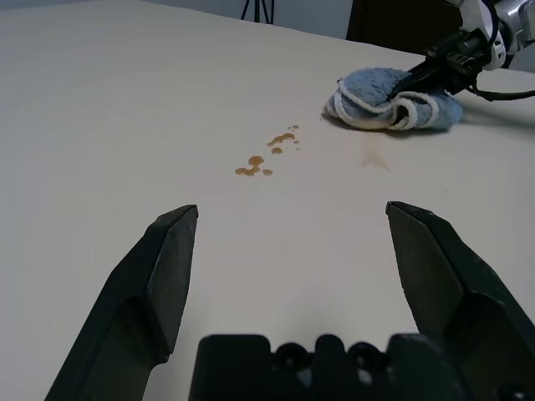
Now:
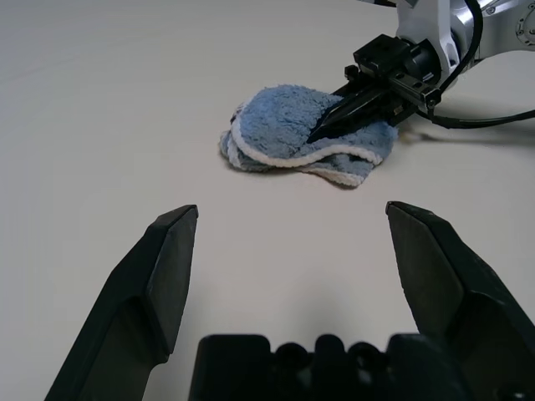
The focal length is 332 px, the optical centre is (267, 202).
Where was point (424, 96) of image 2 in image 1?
moved
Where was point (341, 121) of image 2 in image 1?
moved
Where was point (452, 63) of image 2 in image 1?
moved
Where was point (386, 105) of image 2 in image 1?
moved
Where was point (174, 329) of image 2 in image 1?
on the gripper
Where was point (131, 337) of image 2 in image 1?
on the gripper
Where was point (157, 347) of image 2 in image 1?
on the gripper
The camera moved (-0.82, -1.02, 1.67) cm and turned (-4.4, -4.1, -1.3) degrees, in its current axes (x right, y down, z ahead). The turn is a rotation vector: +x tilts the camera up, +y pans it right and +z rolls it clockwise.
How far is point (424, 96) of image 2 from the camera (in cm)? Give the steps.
Same point in image 1: it moved, so can't triangulate
Depth ≈ 25.2 cm
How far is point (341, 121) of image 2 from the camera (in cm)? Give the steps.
Same point in image 1: it moved, so can't triangulate
Depth ≈ 28.0 cm
